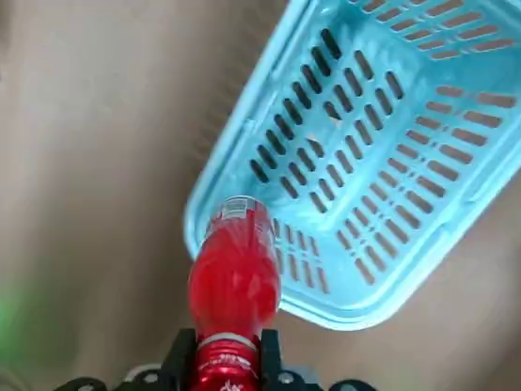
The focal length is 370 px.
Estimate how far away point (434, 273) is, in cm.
56.7
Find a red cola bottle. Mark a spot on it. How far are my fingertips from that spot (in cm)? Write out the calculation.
Where the fingertips would meet: pixel (229, 349), depth ≈ 15.6 cm
Red cola bottle: pixel (233, 279), depth ≈ 16.2 cm
Ahead = object depth − fingertip depth = 16.2 − 15.6 = 0.6 cm
Right of the fingertips ≈ 0.2 cm
Down from the fingertips ≈ -2.9 cm
Straight-line distance = √(ahead² + right² + down²) = √(0.6² + 0.2² + (-2.9)²) = 3.0 cm
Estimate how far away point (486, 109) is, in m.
0.347
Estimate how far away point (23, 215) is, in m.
0.510
